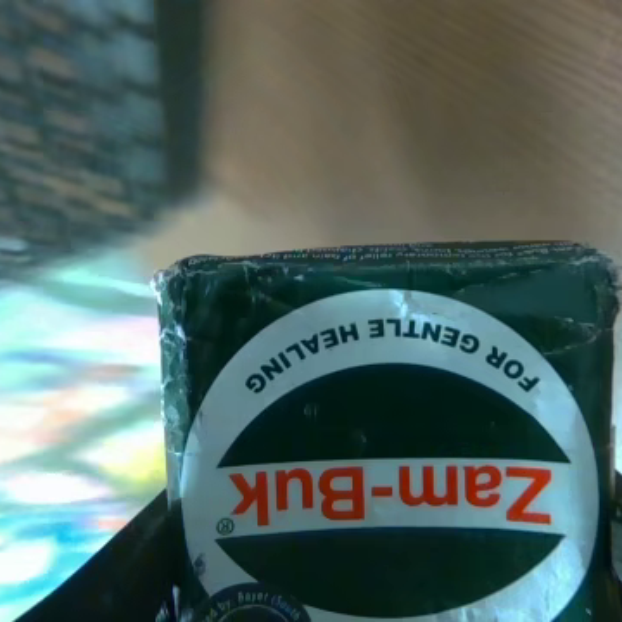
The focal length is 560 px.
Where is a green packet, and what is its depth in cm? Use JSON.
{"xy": [387, 372], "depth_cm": 7.0}
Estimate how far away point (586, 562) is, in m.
0.070
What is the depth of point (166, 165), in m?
0.390
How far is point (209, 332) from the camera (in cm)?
7.1
